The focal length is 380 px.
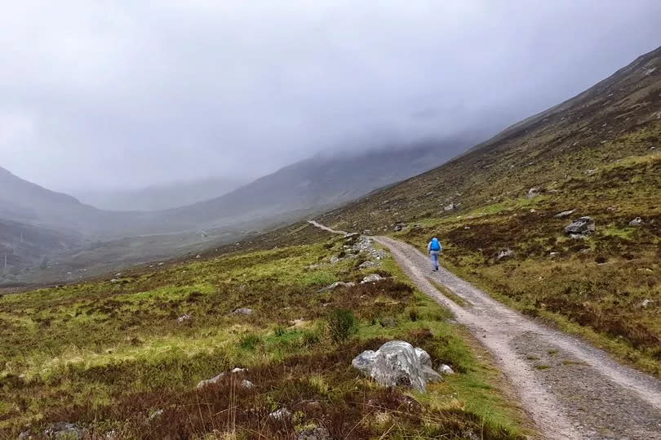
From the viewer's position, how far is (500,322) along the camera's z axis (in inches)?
712

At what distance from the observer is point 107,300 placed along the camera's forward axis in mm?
40188

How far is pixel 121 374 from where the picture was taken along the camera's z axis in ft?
53.7

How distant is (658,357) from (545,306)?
705 centimetres

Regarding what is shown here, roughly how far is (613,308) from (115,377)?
21.6 metres

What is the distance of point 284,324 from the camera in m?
20.8

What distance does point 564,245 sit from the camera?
30.1 metres

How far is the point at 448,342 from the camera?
1428 cm

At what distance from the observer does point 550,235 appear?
34.1m

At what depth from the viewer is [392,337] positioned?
14758mm

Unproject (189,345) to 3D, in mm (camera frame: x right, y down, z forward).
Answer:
(-7334, 6548, 19719)

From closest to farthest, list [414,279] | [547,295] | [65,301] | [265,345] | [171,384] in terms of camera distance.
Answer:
[171,384], [265,345], [547,295], [414,279], [65,301]

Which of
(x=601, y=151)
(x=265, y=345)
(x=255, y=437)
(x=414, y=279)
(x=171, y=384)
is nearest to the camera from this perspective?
(x=255, y=437)

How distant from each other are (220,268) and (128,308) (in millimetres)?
23971

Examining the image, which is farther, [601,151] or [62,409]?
[601,151]

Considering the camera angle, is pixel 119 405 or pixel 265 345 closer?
pixel 119 405

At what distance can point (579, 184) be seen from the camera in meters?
56.3

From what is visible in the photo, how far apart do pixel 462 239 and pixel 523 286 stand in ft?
67.5

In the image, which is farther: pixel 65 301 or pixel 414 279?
pixel 65 301

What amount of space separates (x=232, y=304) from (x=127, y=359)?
1272 cm

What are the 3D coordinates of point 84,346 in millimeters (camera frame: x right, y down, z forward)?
(-14962, 7692, 23016)

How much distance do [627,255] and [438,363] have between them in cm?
1996

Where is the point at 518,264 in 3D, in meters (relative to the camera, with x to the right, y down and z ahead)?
(14.28, 3.35, 28.73)
